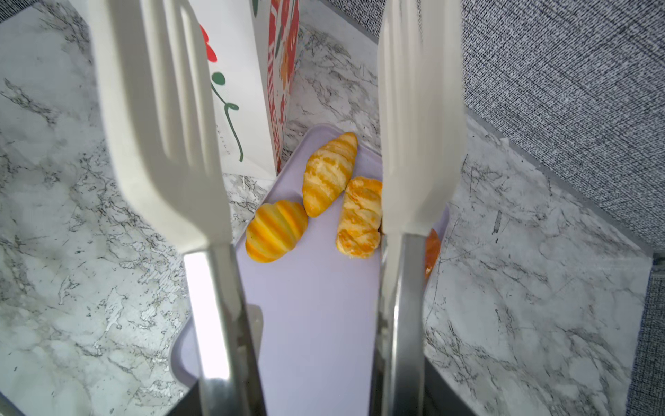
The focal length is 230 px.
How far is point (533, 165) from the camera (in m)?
0.447
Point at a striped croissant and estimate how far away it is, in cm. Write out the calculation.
Position in the image: (276, 231)
Edge pixels: (254, 217), (296, 244)
Span in the image = √((296 - 254)² + (244 - 217)²) = 50 px
True span ≈ 6.4 cm
Depth = focal length × true span / span in the image = 230 × 6.4 / 50 = 29.4 cm
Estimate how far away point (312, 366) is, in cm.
30.2
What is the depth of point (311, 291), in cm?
32.6
